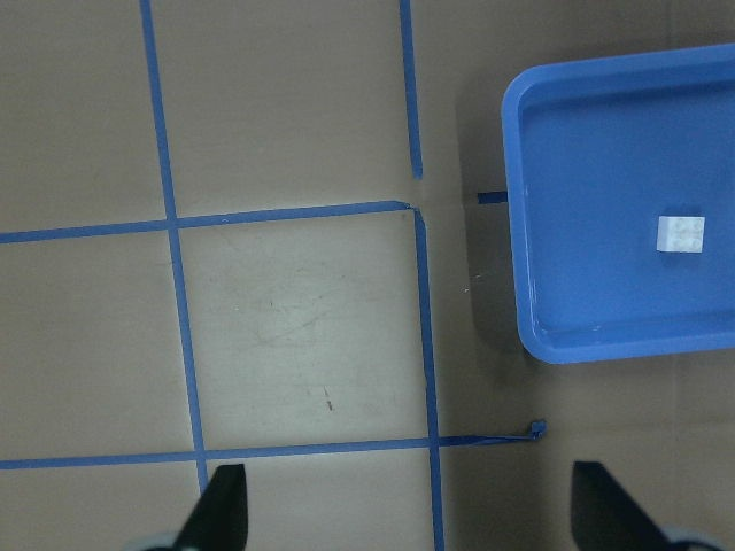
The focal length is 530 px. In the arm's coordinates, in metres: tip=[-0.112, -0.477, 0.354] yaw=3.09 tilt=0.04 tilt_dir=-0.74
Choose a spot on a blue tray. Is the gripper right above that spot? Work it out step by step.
Blue tray: at (621, 142)
Going straight down, the gripper lands at: (398, 304)
Error right in the picture ≈ 0.210 m
Error up in the picture ≈ 0.148 m
Picture right, in the arm's axes = (cos(yaw), sin(yaw)) = (cos(3.09), sin(3.09)) = (-0.999, 0.052)
Picture up, in the arm's axes = (-sin(yaw), cos(yaw)) = (-0.052, -0.999)
Move = error right × picture right + error up × picture up = 0.210 × (-0.999, 0.052) + 0.148 × (-0.052, -0.999) = (-0.217, -0.137) m
Target = tip + move = (-0.112, -0.477) + (-0.217, -0.137) = (-0.329, -0.614) m
Distance to move = √((-0.217)² + (-0.137)²) = 0.257 m
Lined up (within 0.02 m)? 0.257 ≥ 0.02, so no
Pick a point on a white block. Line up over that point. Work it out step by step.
White block: at (680, 232)
Going straight down, the gripper lands at: (398, 304)
Error right in the picture ≈ 0.257 m
Error up in the picture ≈ 0.064 m
Picture right, in the arm's axes = (cos(yaw), sin(yaw)) = (cos(3.09), sin(3.09)) = (-0.999, 0.052)
Picture up, in the arm's axes = (-sin(yaw), cos(yaw)) = (-0.052, -0.999)
Move = error right × picture right + error up × picture up = 0.257 × (-0.999, 0.052) + 0.064 × (-0.052, -0.999) = (-0.260, -0.051) m
Target = tip + move = (-0.112, -0.477) + (-0.260, -0.051) = (-0.372, -0.528) m
Distance to move = √((-0.260)² + (-0.051)²) = 0.265 m
Lined up to begin with (within 0.02 m)? 0.265 ≥ 0.02, so no
